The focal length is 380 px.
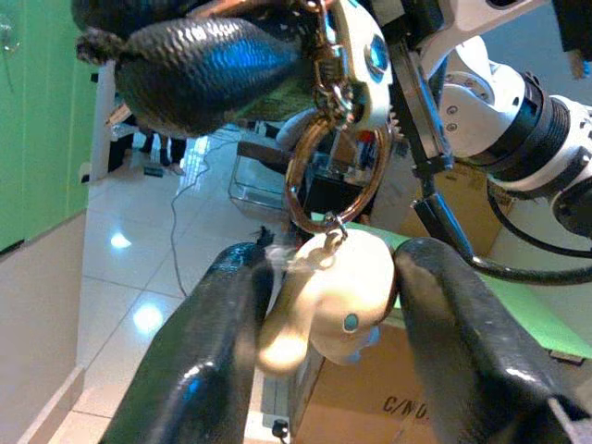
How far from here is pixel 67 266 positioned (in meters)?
0.782

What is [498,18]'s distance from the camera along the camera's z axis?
0.123 meters

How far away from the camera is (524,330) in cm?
6.3

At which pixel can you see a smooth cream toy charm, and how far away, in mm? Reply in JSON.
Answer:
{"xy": [333, 296], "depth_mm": 90}

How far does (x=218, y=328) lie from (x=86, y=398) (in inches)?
41.36

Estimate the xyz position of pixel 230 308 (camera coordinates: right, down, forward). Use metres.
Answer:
(-0.013, 0.016, 0.071)

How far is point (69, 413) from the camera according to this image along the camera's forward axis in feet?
2.867

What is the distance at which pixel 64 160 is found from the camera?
25.36 inches

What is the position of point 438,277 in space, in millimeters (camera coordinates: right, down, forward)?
(30, 11, 79)

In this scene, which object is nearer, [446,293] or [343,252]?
[446,293]

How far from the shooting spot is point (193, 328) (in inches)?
2.58

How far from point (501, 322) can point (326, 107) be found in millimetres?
48

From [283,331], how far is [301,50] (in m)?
0.059

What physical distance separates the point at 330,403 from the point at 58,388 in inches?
24.56

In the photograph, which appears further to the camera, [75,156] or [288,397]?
[288,397]

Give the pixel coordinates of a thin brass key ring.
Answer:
(335, 177)

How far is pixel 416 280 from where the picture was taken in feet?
0.289

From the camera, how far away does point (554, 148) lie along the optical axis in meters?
0.226
